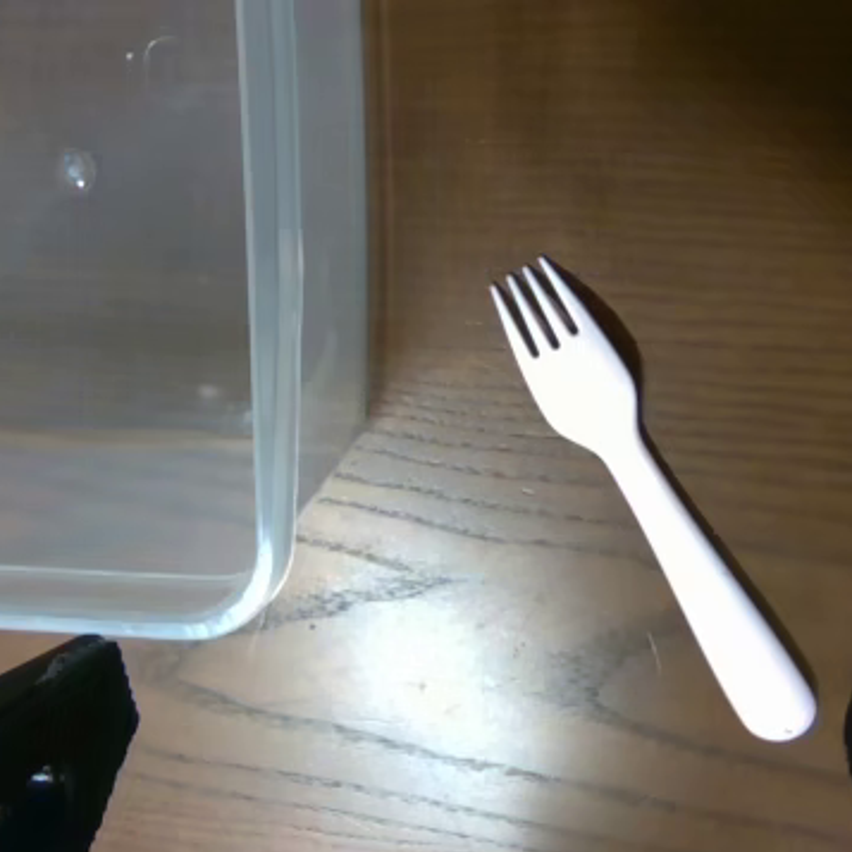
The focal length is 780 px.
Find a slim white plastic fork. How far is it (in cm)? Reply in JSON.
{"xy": [576, 373], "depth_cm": 21.3}
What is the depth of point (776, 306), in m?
0.21
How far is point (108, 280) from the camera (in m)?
0.23
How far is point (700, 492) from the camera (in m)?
0.22
